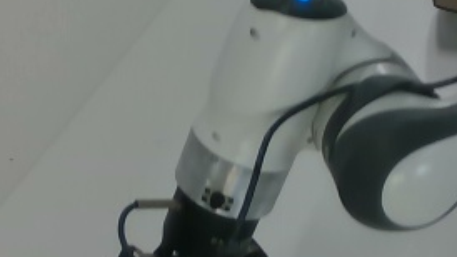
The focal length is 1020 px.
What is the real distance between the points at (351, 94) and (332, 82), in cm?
2.3
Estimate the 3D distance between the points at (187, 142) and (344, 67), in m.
0.14
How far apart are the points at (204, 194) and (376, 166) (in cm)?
14.9
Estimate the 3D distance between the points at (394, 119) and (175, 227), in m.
0.21
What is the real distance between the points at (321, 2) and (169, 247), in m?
0.24
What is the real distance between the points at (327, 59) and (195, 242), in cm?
18.8
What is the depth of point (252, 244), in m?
0.91
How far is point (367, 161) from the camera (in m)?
0.71
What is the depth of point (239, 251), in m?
0.84
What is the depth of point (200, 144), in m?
0.79
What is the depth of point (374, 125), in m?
0.72
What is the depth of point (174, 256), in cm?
84.7
